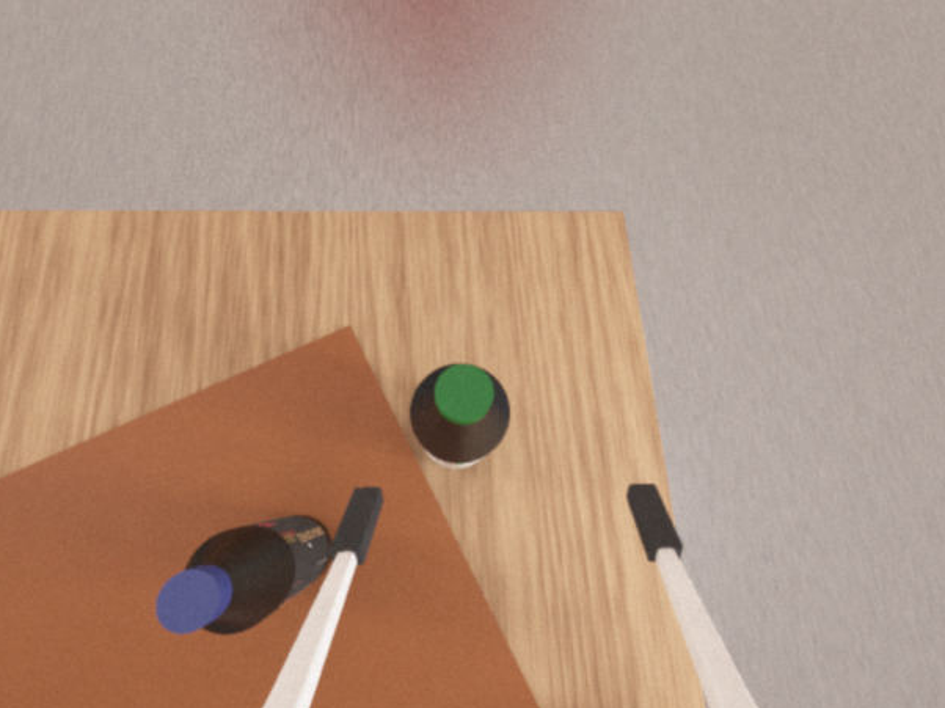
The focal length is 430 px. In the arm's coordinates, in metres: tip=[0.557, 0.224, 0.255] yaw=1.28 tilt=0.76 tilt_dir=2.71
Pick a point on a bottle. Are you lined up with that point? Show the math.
Bottle: pixel (460, 405)
Going straight down, the gripper lands at: (467, 485)
Error right in the image ≈ -0.013 m
Error up in the image ≈ 0.040 m
Image right, in the arm's axes = (cos(yaw), sin(yaw)) = (cos(1.28), sin(1.28)) = (0.287, 0.958)
Image up, in the arm's axes = (-sin(yaw), cos(yaw)) = (-0.958, 0.287)
Move = error right * image right + error up * image up = -0.013 * (0.287, 0.958) + 0.040 * (-0.958, 0.287) = (-0.042, -0.001) m
Goal = tip + move = (0.557, 0.224) + (-0.042, -0.001) = (0.515, 0.223) m
Distance to move = sqrt((-0.042)^2 + (-0.001)^2) = 0.042 m
Lined up (within 0.02 m)? 0.042 >= 0.02, so no
